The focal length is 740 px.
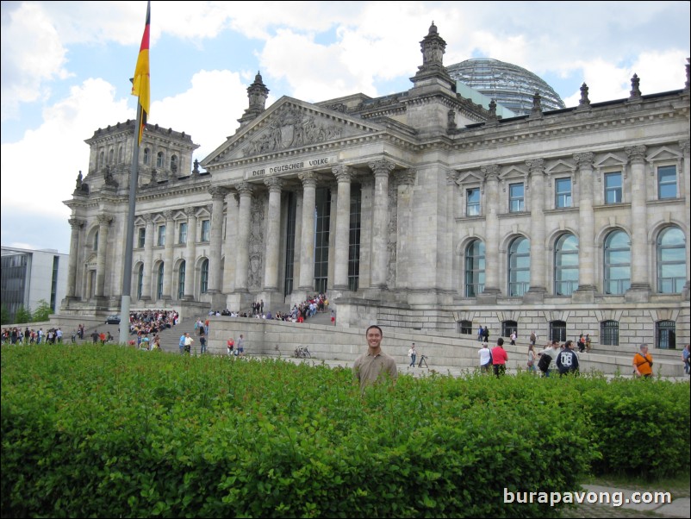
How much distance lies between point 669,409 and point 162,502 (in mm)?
7005

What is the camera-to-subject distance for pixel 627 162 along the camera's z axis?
48000 mm

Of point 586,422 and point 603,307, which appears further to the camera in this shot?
point 603,307

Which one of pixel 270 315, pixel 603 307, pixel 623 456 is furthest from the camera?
pixel 270 315

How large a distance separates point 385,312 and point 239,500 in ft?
150

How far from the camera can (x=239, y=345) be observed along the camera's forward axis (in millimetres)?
46594

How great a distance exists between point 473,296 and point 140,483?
48293 mm

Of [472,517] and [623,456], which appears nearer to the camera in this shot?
[472,517]

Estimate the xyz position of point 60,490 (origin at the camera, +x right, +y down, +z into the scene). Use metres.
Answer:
(-3.50, 2.84, 9.05)

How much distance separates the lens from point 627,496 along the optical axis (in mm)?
10430

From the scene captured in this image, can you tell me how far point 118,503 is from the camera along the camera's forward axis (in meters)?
8.52

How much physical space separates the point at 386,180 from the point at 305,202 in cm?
726

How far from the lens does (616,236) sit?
4888 centimetres

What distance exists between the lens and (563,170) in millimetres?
50938

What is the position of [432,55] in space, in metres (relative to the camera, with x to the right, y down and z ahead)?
(6.77, -15.93, 57.59)

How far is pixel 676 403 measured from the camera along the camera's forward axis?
10.0 metres

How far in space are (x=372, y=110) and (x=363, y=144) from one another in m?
7.61

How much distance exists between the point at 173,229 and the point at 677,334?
52.8m

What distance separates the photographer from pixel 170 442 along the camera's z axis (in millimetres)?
8539

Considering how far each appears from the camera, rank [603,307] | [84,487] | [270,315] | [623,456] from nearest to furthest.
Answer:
[84,487], [623,456], [603,307], [270,315]

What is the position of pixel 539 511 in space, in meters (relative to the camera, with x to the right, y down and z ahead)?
(2.53, 3.29, 9.61)

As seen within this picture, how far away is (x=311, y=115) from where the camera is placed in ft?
192

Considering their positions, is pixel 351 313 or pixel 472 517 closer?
pixel 472 517
